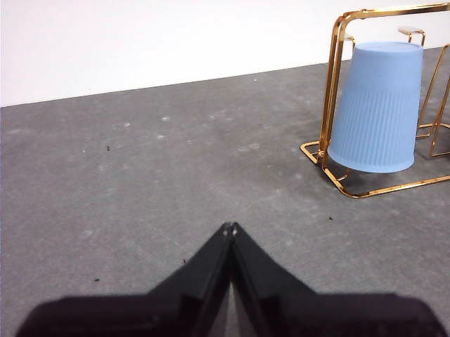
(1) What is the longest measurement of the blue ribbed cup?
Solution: 11.5 cm
